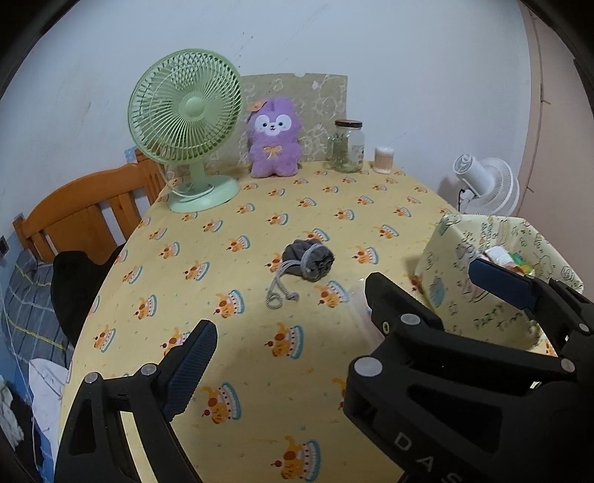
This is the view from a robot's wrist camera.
Prompt: pixel (308,100) further than 70 centimetres from cam
True or false?
Response: false

Prompt: What's the z-distance of pixel (326,230) from the camera?
Response: approx. 35.6 centimetres

Prompt: What's the range from the camera to pixel (365,122)?
Response: approx. 58.8 centimetres

Prompt: So which is further, pixel (198,104) or pixel (446,109)?
Response: pixel (446,109)

Prompt: How far is pixel (275,100) from me, looking through this camera?
Response: approx. 49.5 centimetres

Prompt: For this image, is pixel (161,392) less than 13 centimetres away from the camera? True or false?
Response: true

Prompt: How far is pixel (446,109) to pixel (308,100)?
Response: approx. 51.5 centimetres

Prompt: Pixel (161,392) is how far from pixel (365,122)?
Response: approx. 74.9 centimetres

